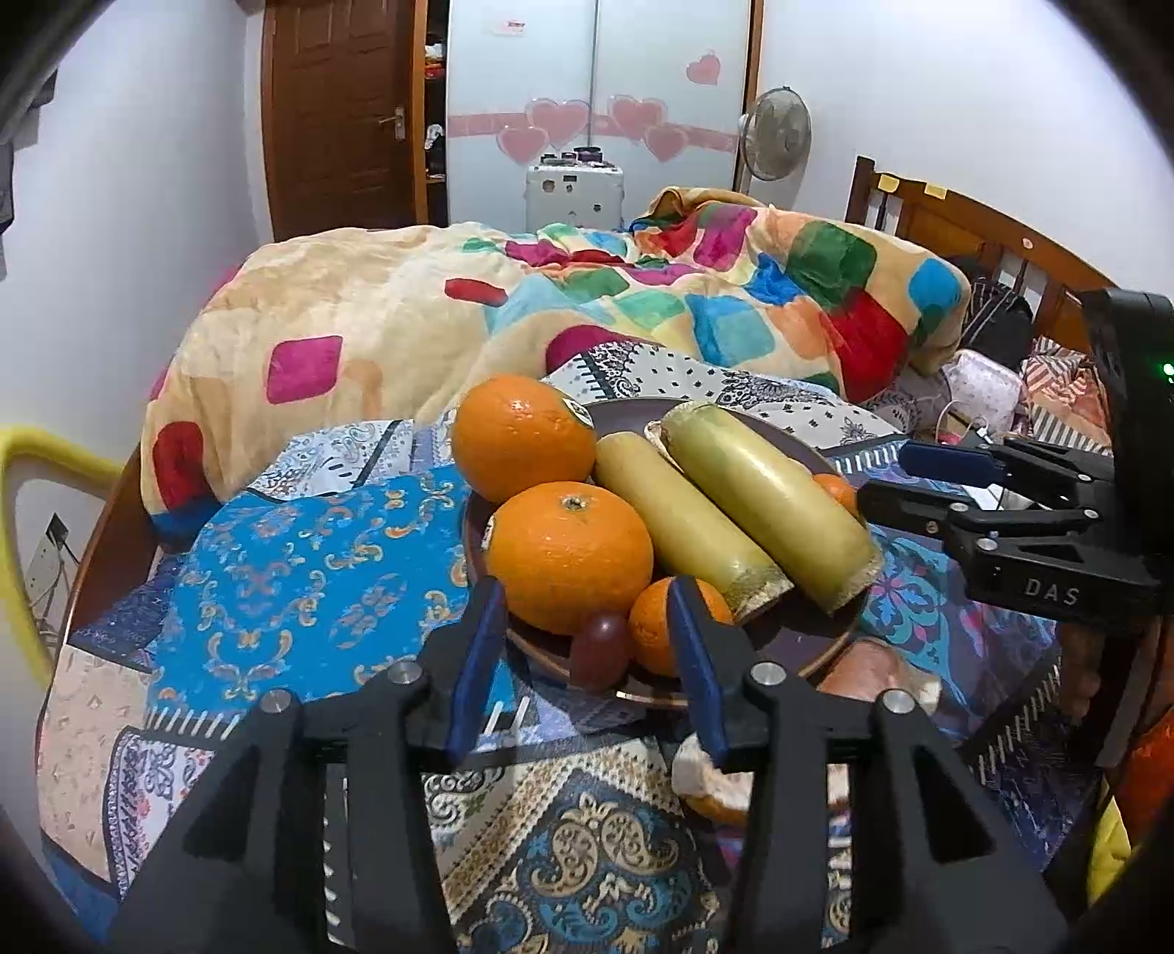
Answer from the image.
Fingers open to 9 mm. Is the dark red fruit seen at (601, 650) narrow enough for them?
No
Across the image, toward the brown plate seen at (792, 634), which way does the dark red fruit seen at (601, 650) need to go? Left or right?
Right
